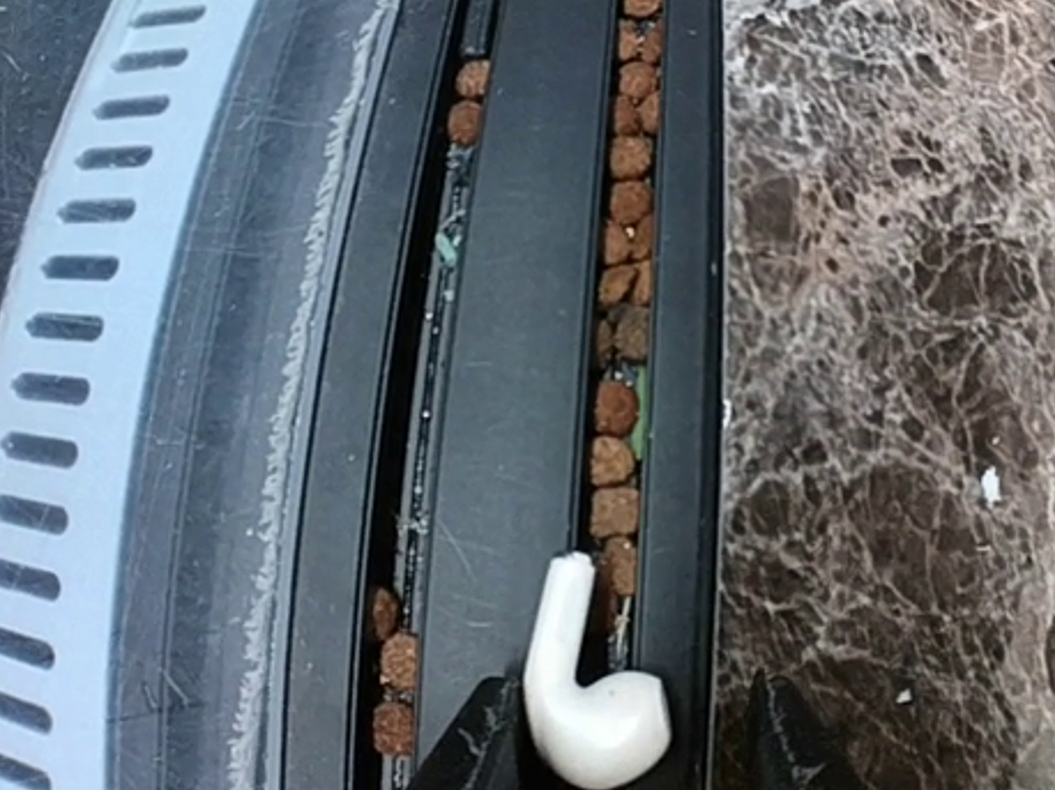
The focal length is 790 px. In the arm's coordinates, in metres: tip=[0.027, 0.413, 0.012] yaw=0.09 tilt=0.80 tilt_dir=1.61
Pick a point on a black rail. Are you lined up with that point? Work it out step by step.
Black rail: pixel (530, 219)
Spot straight below the gripper: (635, 714)
Error right in the image ≈ -0.016 m
Error up in the image ≈ 0.073 m
Image right, in the arm's axes = (cos(yaw), sin(yaw)) = (cos(0.09), sin(0.09)) = (0.996, 0.090)
Image up, in the arm's axes = (-sin(yaw), cos(yaw)) = (-0.090, 0.996)
Move = error right · image right + error up · image up = -0.016 · (0.996, 0.090) + 0.073 · (-0.090, 0.996) = (-0.023, 0.071) m
Target = tip + move = (0.027, 0.413) + (-0.023, 0.071) = (0.004, 0.484) m
Length of the move = √((-0.023)² + 0.071²) = 0.075 m
Lined up (within 0.02 m)? 0.075 ≥ 0.02, so no
